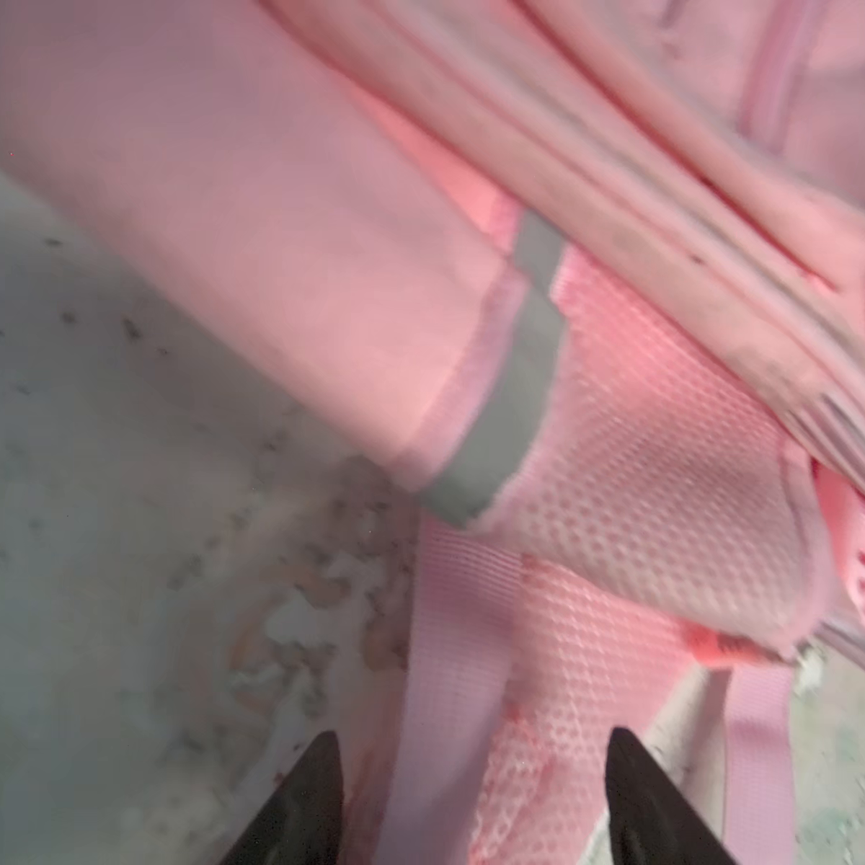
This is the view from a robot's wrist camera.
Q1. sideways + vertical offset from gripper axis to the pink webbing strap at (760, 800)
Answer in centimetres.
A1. Right by 9.8 cm; down by 7.6 cm

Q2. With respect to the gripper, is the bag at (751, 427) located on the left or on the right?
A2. Right

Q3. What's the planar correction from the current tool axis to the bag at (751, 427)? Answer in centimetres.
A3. Right by 6.2 cm; up by 4.8 cm

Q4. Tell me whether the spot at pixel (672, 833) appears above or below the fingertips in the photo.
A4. Below

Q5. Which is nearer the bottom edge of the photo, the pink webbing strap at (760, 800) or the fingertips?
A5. The pink webbing strap at (760, 800)

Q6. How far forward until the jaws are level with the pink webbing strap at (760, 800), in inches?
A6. 1.4 in

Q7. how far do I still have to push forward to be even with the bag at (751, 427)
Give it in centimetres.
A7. 3.6 cm

